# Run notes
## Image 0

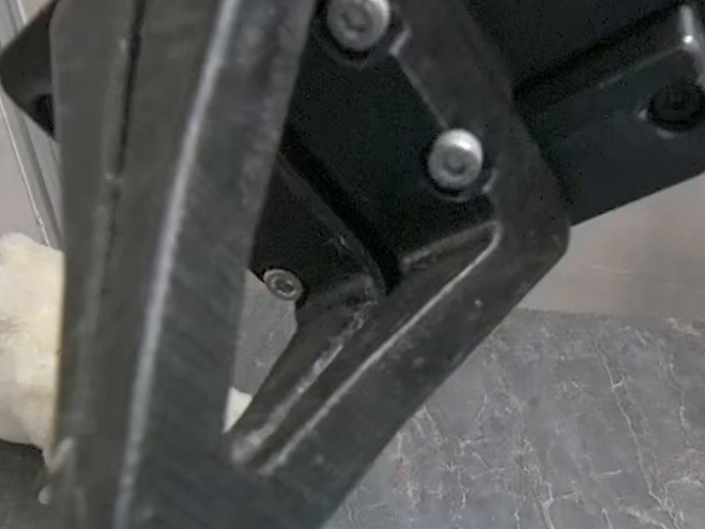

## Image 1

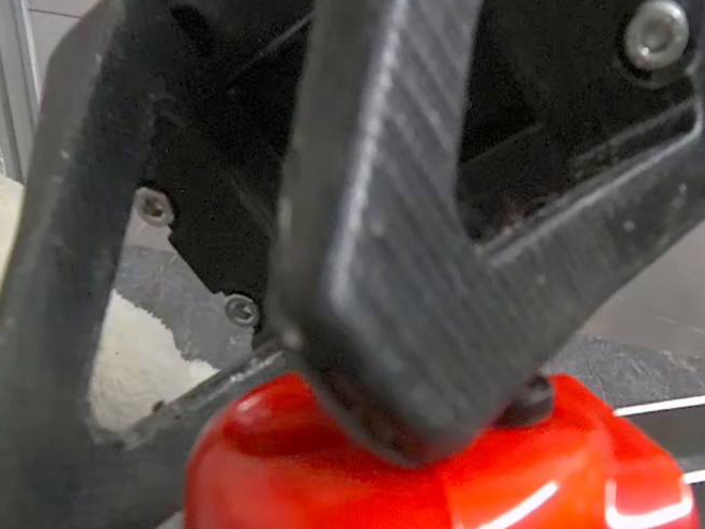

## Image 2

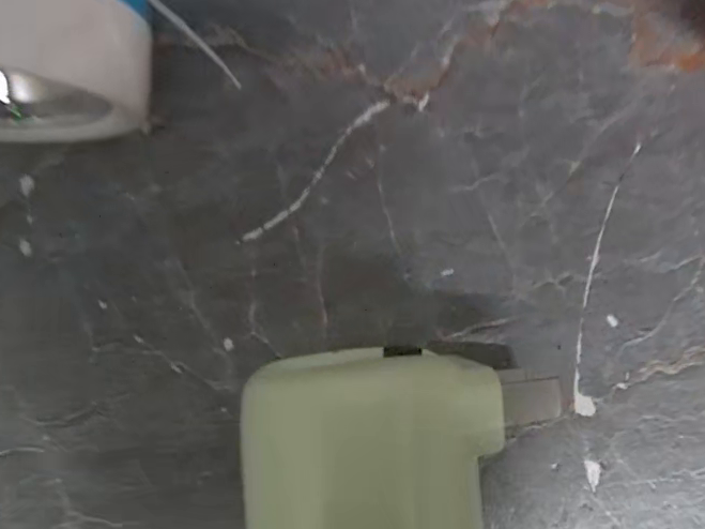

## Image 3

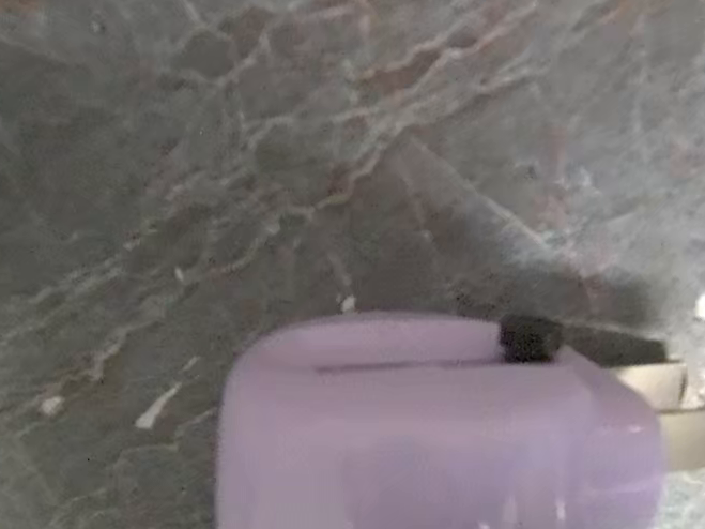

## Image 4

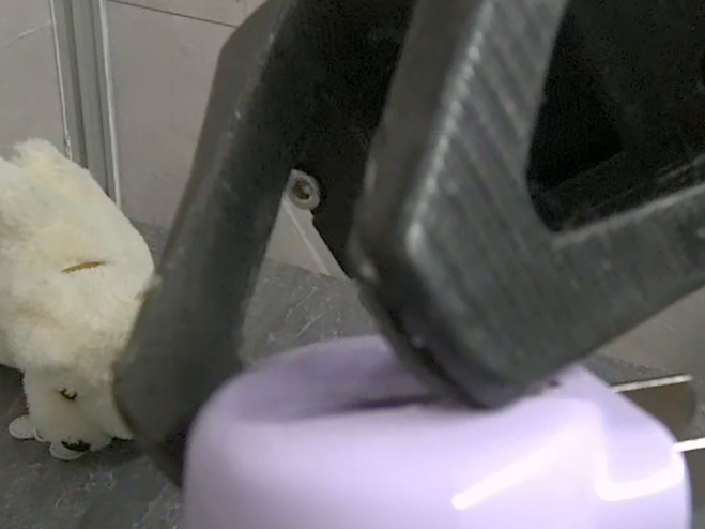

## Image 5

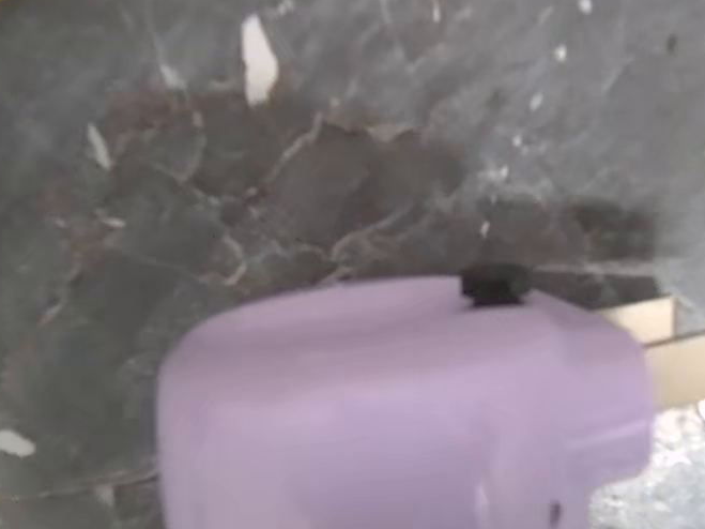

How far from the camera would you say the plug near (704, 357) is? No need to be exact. 0.08 meters or so.
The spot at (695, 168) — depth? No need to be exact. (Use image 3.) Approximately 0.08 meters.
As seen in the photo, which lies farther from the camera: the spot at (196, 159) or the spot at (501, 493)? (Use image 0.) My answer is the spot at (501, 493).
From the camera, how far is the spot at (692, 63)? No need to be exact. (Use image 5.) 0.07 meters, roughly.
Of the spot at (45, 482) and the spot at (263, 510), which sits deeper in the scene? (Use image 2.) The spot at (45, 482) is further away.
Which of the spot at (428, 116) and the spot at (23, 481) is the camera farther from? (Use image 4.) I think the spot at (23, 481).
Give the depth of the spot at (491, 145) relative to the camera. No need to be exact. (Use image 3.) Somewhere near 0.08 meters.
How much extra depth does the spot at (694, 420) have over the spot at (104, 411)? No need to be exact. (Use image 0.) Just about 0.46 meters.
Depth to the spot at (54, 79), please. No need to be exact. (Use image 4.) I'd say 0.76 meters.
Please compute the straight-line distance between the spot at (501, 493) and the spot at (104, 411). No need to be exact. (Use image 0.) Roughly 0.46 meters in a straight line.
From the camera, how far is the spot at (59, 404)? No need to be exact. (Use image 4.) Approximately 0.42 meters.
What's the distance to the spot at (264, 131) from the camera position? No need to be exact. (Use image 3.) It's roughly 0.08 meters from the lens.
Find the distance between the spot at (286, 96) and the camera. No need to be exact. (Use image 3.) Its depth is about 0.08 meters.
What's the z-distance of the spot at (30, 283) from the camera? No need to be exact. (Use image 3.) Around 0.08 meters.
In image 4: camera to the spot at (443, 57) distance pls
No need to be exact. Around 0.07 meters.
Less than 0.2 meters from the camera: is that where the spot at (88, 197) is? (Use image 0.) Yes.
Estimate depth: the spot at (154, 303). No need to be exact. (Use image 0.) The spot at (154, 303) sits about 0.06 meters away.
